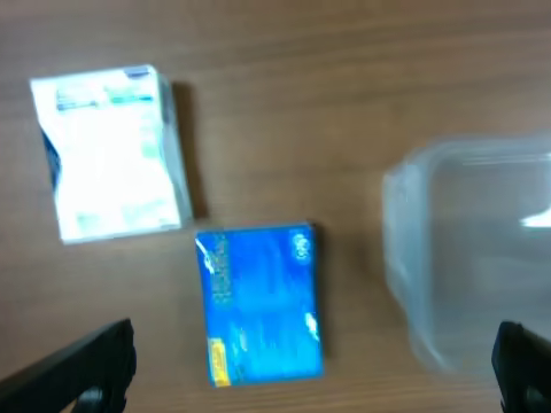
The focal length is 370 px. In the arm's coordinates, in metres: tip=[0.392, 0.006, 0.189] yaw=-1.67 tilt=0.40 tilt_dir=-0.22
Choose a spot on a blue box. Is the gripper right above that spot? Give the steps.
Blue box: pixel (255, 259)
Where the gripper would land: (304, 241)
Gap right in the picture ≈ -0.035 m
Gap up in the picture ≈ -0.013 m
Picture right, in the arm's axes = (cos(yaw), sin(yaw)) = (cos(-1.67), sin(-1.67)) = (-0.099, -0.995)
Picture up, in the arm's axes = (-sin(yaw), cos(yaw)) = (0.995, -0.099)
Move = gap right × picture right + gap up × picture up = -0.035 × (-0.099, -0.995) + (-0.013) × (0.995, -0.099) = (-0.009, 0.036) m
New position = tip + move = (0.392, 0.006) + (-0.009, 0.036) = (0.383, 0.042) m
Distance to move = √((-0.009)² + 0.036²) = 0.037 m
Lined up (within 0.02 m)? 0.037 ≥ 0.02, so no
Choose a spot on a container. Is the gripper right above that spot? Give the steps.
Container: pixel (534, 221)
Where the gripper would land: (304, 241)
Gap right in the picture ≈ 0.192 m
Gap up in the picture ≈ 0.012 m
Picture right, in the arm's axes = (cos(yaw), sin(yaw)) = (cos(-1.67), sin(-1.67)) = (-0.099, -0.995)
Picture up, in the arm's axes = (-sin(yaw), cos(yaw)) = (0.995, -0.099)
Move = gap right × picture right + gap up × picture up = 0.192 × (-0.099, -0.995) + 0.012 × (0.995, -0.099) = (-0.007, -0.192) m
New position = tip + move = (0.392, 0.006) + (-0.007, -0.192) = (0.385, -0.186) m
Distance to move = √((-0.007)² + (-0.192)²) = 0.192 m
Lined up (within 0.02 m)? 0.192 ≥ 0.02, so no
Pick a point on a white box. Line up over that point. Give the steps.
White box: pixel (105, 109)
Where the gripper would land: (304, 241)
Gap right in the picture ≈ -0.132 m
Gap up in the picture ≈ 0.089 m
Picture right, in the arm's axes = (cos(yaw), sin(yaw)) = (cos(-1.67), sin(-1.67)) = (-0.099, -0.995)
Picture up, in the arm's axes = (-sin(yaw), cos(yaw)) = (0.995, -0.099)
Move = gap right × picture right + gap up × picture up = -0.132 × (-0.099, -0.995) + 0.089 × (0.995, -0.099) = (0.102, 0.123) m
New position = tip + move = (0.392, 0.006) + (0.102, 0.123) = (0.494, 0.129) m
Distance to move = √(0.102² + 0.123²) = 0.160 m
Lined up before moving (within 0.02 m)? 0.160 ≥ 0.02, so no
